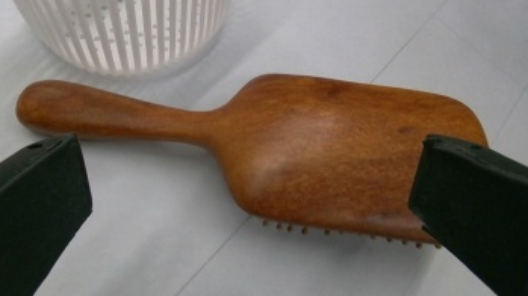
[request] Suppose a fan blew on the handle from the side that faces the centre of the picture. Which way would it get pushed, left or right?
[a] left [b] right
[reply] a
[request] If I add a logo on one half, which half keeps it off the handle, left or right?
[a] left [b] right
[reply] b
